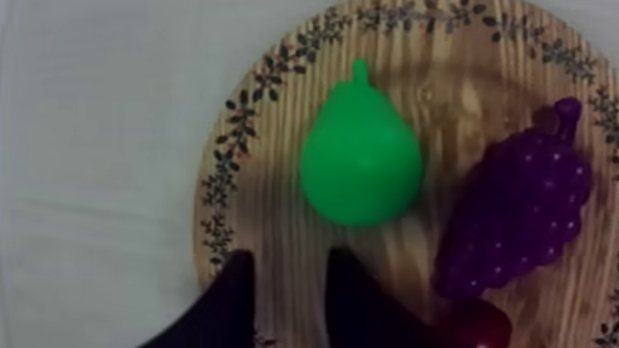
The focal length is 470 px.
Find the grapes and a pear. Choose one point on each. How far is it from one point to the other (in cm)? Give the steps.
Grapes: pixel (516, 215), depth ~ 23.4 cm
Pear: pixel (359, 162), depth ~ 24.4 cm
Difference in the image plane ~ 9.3 cm
Depth difference = 24.4 - 23.4 = 1.0 cm
Straight-line distance = sqrt(difference in the image plane**2 + depth difference**2) = sqrt(9.3**2 + 1.0**2) = 9.4 cm
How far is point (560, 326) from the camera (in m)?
0.27
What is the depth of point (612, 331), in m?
0.26
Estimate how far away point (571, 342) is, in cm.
26.7
